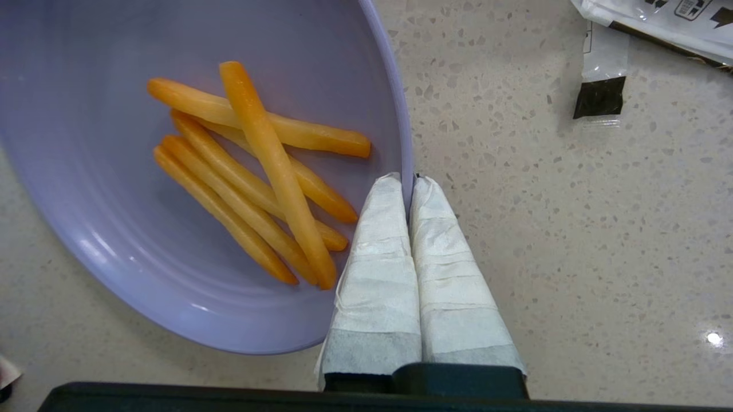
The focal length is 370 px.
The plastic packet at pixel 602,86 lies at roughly 0.15 meters from the camera.
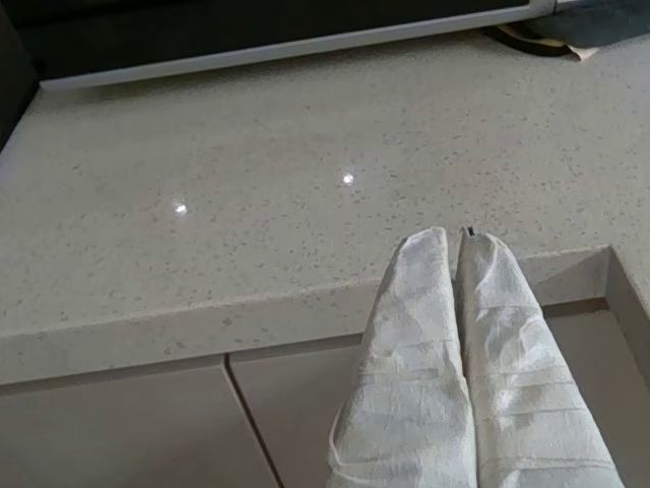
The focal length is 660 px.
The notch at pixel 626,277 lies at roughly 0.31 meters from the camera.
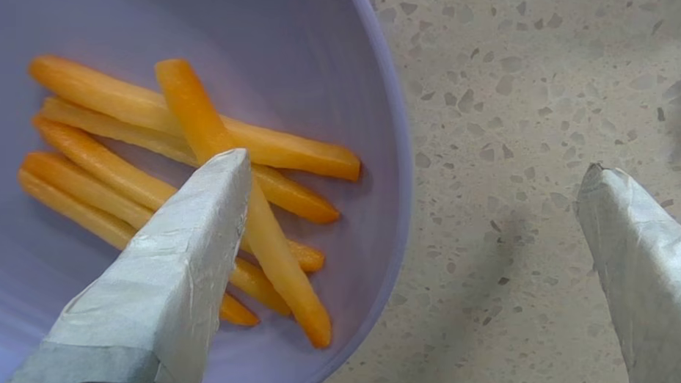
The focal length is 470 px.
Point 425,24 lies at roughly 0.12 meters from the camera.
